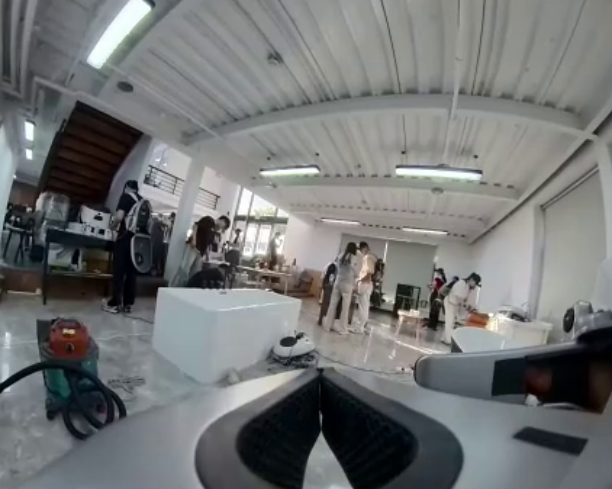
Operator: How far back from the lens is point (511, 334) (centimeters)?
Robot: Point (511, 334) sits about 189.0 cm away.
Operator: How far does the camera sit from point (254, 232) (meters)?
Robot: The camera is 5.510 m from point (254, 232).
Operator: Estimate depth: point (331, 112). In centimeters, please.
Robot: It's roughly 228.6 cm from the lens.
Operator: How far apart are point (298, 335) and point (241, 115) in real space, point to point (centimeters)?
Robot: That's roughly 298.4 cm.
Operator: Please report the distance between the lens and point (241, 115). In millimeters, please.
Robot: 2859 mm from the camera.
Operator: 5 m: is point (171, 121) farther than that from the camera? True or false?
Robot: False
